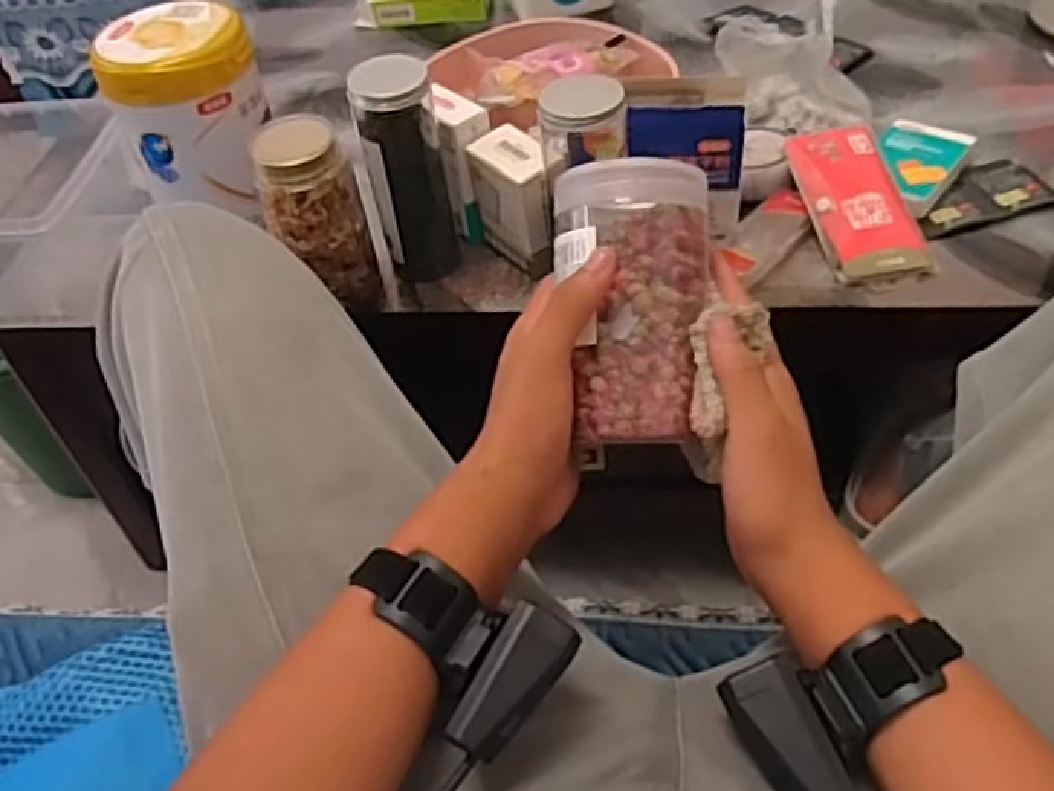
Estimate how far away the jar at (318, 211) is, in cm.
77.3
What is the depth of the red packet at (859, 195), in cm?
80.4
